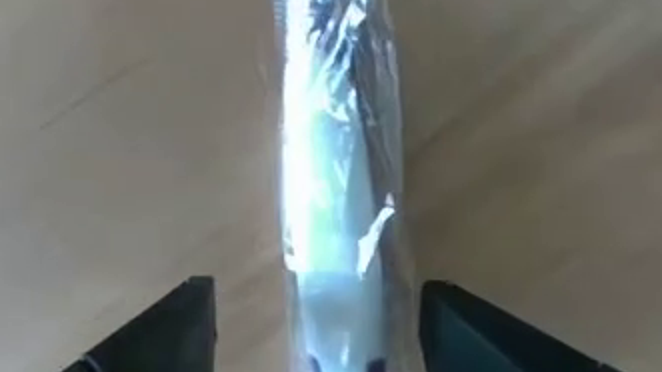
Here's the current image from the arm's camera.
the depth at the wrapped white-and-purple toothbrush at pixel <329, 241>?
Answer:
96mm.
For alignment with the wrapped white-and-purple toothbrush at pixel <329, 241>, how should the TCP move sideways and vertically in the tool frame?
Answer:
0mm to the right, then 17mm up.
